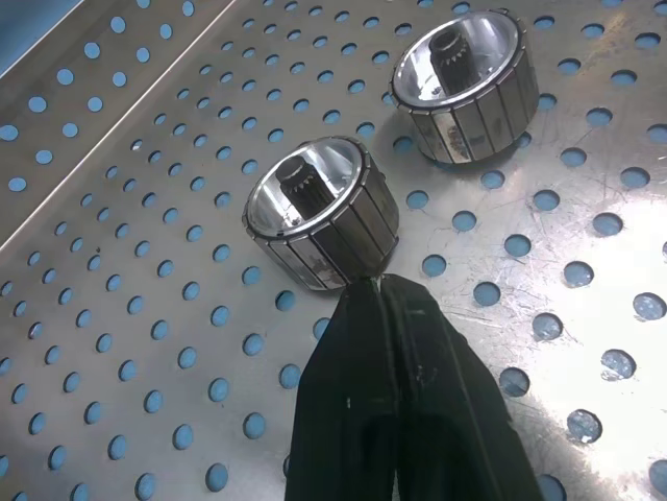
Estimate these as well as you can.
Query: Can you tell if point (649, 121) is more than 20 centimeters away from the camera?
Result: no
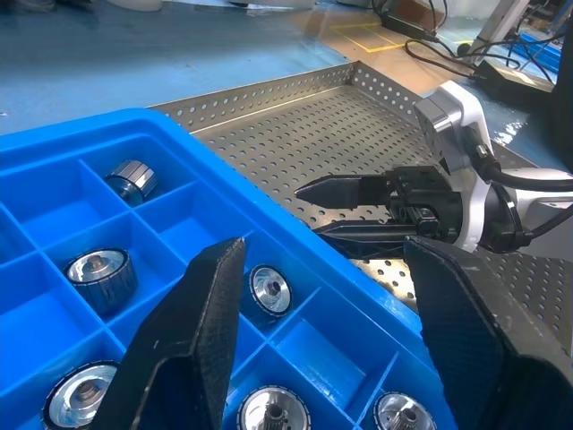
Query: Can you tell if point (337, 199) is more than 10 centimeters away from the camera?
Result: yes
